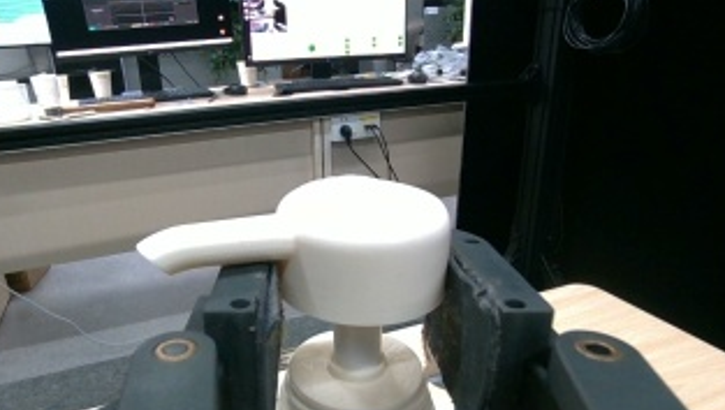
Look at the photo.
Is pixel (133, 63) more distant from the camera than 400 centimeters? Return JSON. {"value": false}
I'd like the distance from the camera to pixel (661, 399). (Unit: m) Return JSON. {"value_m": 0.063}
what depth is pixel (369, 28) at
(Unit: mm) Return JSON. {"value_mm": 1961}
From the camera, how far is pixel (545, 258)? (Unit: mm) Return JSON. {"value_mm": 1548}
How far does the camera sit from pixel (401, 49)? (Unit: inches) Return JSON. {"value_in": 80.3}
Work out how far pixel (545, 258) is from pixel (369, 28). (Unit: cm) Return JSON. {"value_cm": 106.2}
